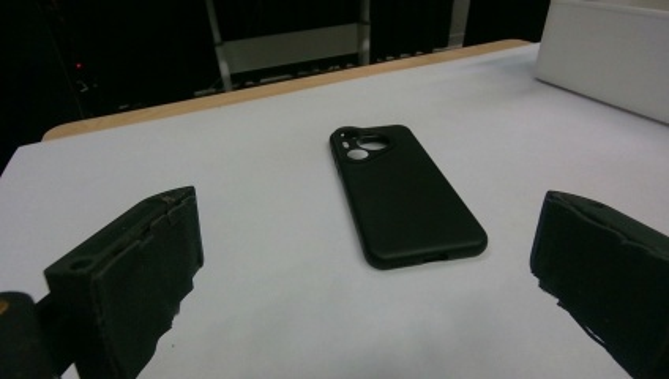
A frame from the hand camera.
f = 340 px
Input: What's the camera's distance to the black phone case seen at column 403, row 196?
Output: 24.2 cm
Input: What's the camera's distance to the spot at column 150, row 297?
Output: 6.8 cm
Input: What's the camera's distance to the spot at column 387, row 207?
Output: 23.3 cm
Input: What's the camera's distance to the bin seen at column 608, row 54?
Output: 35.7 cm
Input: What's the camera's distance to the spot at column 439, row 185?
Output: 25.1 cm
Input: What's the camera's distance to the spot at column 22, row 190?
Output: 28.0 cm
